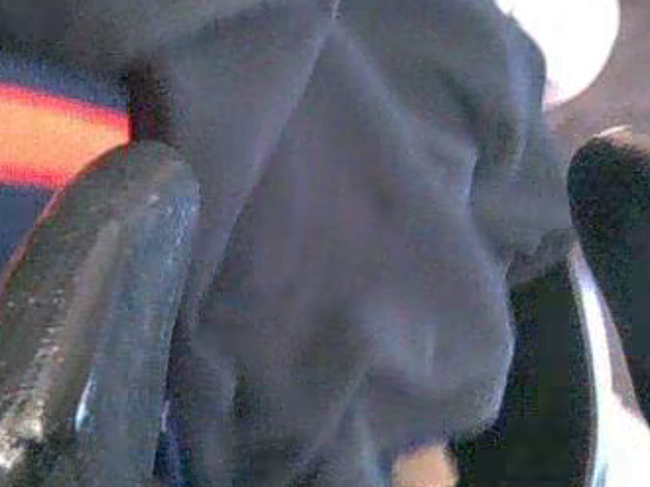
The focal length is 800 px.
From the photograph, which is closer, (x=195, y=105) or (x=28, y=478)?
(x=28, y=478)

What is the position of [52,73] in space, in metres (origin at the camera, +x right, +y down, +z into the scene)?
(-0.040, -0.025, 0.111)

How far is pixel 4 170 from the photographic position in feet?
0.36

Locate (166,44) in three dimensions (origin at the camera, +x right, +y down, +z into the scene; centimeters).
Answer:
(-2.4, -3.0, 11.7)

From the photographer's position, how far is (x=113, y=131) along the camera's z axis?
0.374 feet

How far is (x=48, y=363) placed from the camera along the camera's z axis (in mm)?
61

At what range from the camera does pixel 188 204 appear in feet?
0.30

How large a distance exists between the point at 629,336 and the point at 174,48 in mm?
74

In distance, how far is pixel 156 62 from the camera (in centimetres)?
11.8

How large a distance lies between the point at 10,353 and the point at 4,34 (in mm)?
68

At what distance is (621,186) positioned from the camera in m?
0.10

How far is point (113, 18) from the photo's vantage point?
11.3 centimetres

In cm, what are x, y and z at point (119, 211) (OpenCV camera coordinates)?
(-2.0, -0.3, 7.4)

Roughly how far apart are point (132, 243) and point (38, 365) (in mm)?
16

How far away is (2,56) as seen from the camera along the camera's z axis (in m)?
0.11

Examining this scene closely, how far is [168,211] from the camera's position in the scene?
0.270 feet

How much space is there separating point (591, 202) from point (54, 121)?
73 millimetres
